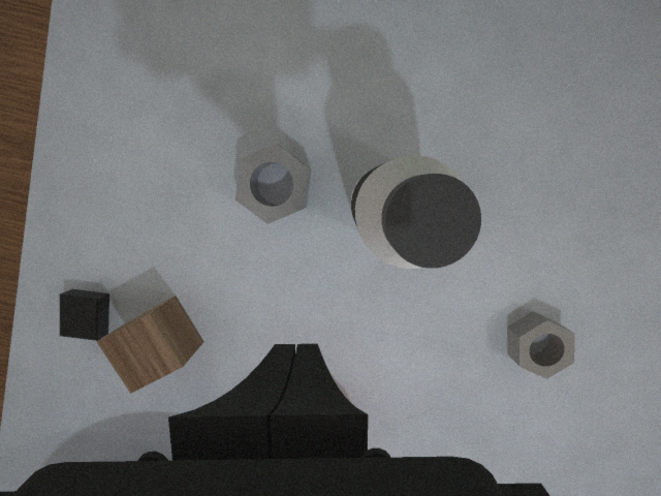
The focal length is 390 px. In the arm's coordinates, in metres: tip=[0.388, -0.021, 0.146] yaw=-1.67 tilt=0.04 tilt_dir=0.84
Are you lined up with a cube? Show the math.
Cube: at (152, 344)
Spot straight below the gripper: (318, 270)
Gap right in the picture ≈ -0.091 m
Gap up in the picture ≈ -0.033 m
Picture right, in the arm's axes = (cos(yaw), sin(yaw)) = (cos(-1.67), sin(-1.67)) = (-0.099, -0.995)
Picture up, in the arm's axes = (-sin(yaw), cos(yaw)) = (0.995, -0.099)
Move = gap right · picture right + gap up · picture up = -0.091 · (-0.099, -0.995) + (-0.033) · (0.995, -0.099) = (-0.024, 0.094) m
Goal = tip + move = (0.388, -0.021) + (-0.024, 0.094) = (0.364, 0.073) m
Length of the move = √((-0.024)² + 0.094²) = 0.097 m
Lined up (within 0.02 m)? 0.097 ≥ 0.02, so no
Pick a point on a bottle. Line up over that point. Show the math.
Bottle: at (415, 213)
Spot straight below the gripper: (318, 270)
Gap right in the picture ≈ 0.038 m
Gap up in the picture ≈ 0.044 m
Picture right, in the arm's axes = (cos(yaw), sin(yaw)) = (cos(-1.67), sin(-1.67)) = (-0.099, -0.995)
Picture up, in the arm's axes = (-sin(yaw), cos(yaw)) = (0.995, -0.099)
Move = gap right · picture right + gap up · picture up = 0.038 · (-0.099, -0.995) + 0.044 · (0.995, -0.099) = (0.040, -0.042) m
Goal = tip + move = (0.388, -0.021) + (0.040, -0.042) = (0.428, -0.063) m
Length of the move = √(0.040² + (-0.042)²) = 0.058 m
Lined up before moving (within 0.02 m)? 0.058 ≥ 0.02, so no
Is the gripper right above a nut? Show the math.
Nut: at (251, 178)
Spot straight below the gripper: (318, 270)
Gap right in the picture ≈ -0.036 m
Gap up in the picture ≈ 0.057 m
Picture right, in the arm's axes = (cos(yaw), sin(yaw)) = (cos(-1.67), sin(-1.67)) = (-0.099, -0.995)
Picture up, in the arm's axes = (-sin(yaw), cos(yaw)) = (0.995, -0.099)
Move = gap right · picture right + gap up · picture up = -0.036 · (-0.099, -0.995) + 0.057 · (0.995, -0.099) = (0.060, 0.030) m
Goal = tip + move = (0.388, -0.021) + (0.060, 0.030) = (0.448, 0.009) m
Length of the move = √(0.060² + 0.030²) = 0.067 m
Lined up (within 0.02 m)? 0.067 ≥ 0.02, so no
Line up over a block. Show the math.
Block: at (84, 314)
Spot straight below the gripper: (318, 270)
Gap right in the picture ≈ -0.142 m
Gap up in the picture ≈ -0.023 m
Picture right, in the arm's axes = (cos(yaw), sin(yaw)) = (cos(-1.67), sin(-1.67)) = (-0.099, -0.995)
Picture up, in the arm's axes = (-sin(yaw), cos(yaw)) = (0.995, -0.099)
Move = gap right · picture right + gap up · picture up = -0.142 · (-0.099, -0.995) + (-0.023) · (0.995, -0.099) = (-0.009, 0.144) m
Goal = tip + move = (0.388, -0.021) + (-0.009, 0.144) = (0.379, 0.123) m
Length of the move = √((-0.009)² + 0.144²) = 0.144 m
Lined up before moving (within 0.02 m)? 0.144 ≥ 0.02, so no
